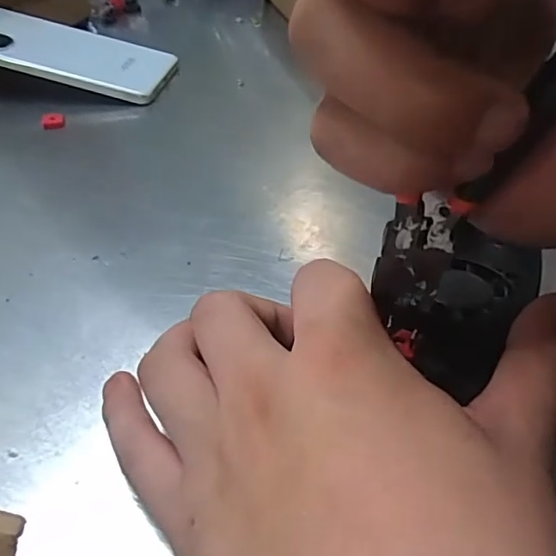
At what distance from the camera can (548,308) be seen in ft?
0.540

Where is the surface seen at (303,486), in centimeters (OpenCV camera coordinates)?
(0.6, 4.6, 11.7)

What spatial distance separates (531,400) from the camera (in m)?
0.144

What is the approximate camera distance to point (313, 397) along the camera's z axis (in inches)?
5.08

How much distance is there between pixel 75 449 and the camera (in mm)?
472

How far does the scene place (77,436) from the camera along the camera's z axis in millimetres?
479

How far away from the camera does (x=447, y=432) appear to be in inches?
4.70

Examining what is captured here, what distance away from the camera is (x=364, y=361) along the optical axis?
135 mm

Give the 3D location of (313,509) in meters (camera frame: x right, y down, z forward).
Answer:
(0.007, 0.049, 0.113)

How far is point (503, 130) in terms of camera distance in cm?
11.5

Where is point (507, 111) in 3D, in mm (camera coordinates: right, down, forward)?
(46, -33, 113)

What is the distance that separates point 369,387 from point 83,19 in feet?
1.692

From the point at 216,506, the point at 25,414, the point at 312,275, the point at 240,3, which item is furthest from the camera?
the point at 240,3

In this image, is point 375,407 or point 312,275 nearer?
point 375,407

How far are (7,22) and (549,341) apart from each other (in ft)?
1.451

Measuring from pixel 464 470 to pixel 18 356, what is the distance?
0.466 metres

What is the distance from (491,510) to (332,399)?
4.0cm

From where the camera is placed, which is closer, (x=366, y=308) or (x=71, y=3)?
(x=366, y=308)

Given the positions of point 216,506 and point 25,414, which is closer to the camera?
point 216,506

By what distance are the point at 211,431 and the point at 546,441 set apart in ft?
0.282

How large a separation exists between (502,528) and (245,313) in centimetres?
9.6

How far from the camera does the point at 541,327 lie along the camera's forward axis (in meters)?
0.159

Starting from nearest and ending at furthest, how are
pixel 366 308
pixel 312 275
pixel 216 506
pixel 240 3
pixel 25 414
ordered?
1. pixel 216 506
2. pixel 366 308
3. pixel 312 275
4. pixel 25 414
5. pixel 240 3
